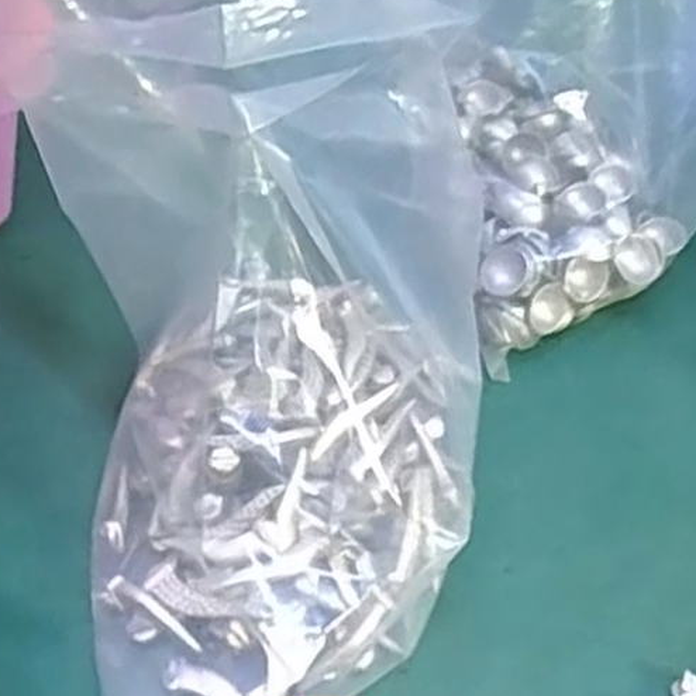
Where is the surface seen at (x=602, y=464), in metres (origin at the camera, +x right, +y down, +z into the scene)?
(0.092, 0.042, 0.373)

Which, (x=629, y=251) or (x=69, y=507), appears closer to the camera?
(x=69, y=507)

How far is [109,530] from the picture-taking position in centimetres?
33.2

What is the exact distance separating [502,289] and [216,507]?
140 millimetres

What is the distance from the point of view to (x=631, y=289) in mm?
413

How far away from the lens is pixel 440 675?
312 mm

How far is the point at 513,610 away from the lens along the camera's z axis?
0.330 meters

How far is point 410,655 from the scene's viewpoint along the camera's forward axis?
1.031 ft

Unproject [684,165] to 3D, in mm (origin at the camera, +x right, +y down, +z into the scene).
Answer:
(138, -75, 424)

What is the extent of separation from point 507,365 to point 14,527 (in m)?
0.187

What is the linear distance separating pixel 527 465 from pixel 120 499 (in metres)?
0.141

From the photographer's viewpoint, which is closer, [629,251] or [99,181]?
[99,181]

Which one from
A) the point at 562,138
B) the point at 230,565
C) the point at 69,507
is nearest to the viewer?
the point at 230,565

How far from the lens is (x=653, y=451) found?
0.379m

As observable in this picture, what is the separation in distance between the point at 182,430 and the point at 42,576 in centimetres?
6.2

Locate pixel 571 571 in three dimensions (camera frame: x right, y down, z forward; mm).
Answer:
(74, 74, 342)

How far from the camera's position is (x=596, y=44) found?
42.9 cm

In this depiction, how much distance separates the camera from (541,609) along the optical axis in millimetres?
330

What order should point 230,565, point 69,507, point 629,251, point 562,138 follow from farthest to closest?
point 562,138 → point 629,251 → point 69,507 → point 230,565

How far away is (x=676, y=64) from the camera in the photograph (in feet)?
1.460

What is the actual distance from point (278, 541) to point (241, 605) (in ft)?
0.070

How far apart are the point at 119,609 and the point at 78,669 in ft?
0.067
